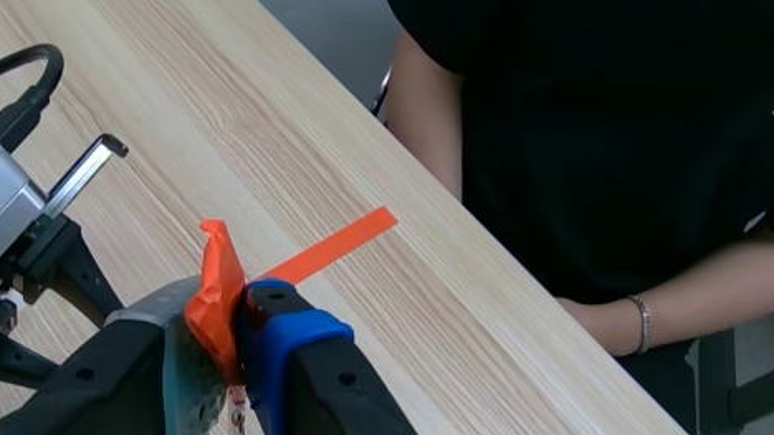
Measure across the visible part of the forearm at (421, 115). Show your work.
True size ≈ 8.0 cm
Edges: (387, 116), (460, 115)
Size in pixels = √((460 - 387)² + (116 - 115)²) = 73 px
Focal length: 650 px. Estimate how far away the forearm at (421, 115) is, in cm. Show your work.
Depth = focal length × true size / size in pixels = 650 × 8.0 / 73 = 71.2 cm
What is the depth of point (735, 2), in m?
0.510
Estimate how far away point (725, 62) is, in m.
0.535
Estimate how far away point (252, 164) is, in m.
0.535
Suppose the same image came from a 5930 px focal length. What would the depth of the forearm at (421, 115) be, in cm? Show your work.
Depth = focal length × true size / size in pixels = 5930 × 8.0 / 73 = 649.9 cm
